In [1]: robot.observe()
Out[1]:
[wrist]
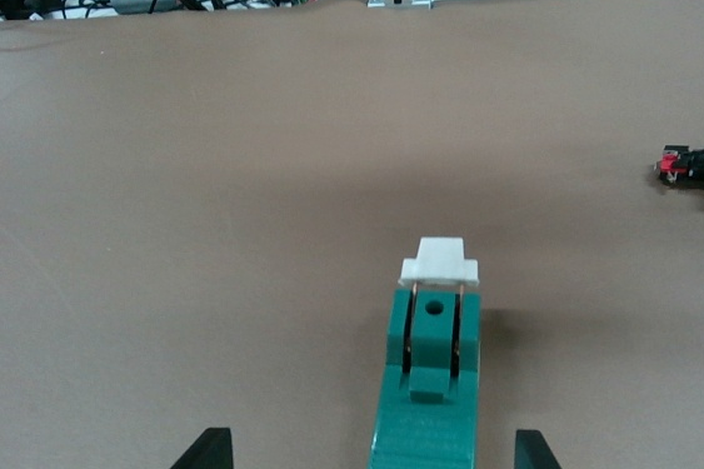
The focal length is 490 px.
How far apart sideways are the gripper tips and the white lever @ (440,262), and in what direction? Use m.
right: 0.028
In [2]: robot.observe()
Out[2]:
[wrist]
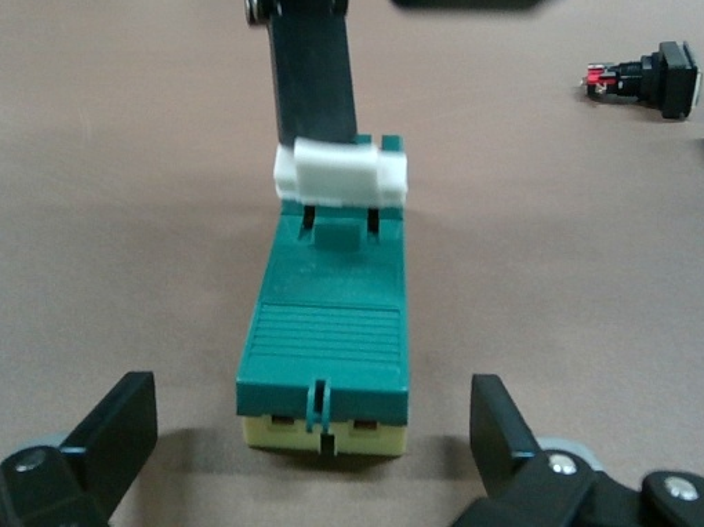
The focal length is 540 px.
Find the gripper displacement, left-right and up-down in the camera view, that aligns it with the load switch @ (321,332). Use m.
right: 0.004 / up: 0.029
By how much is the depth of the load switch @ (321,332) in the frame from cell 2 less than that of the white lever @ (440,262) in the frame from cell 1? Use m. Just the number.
0.098
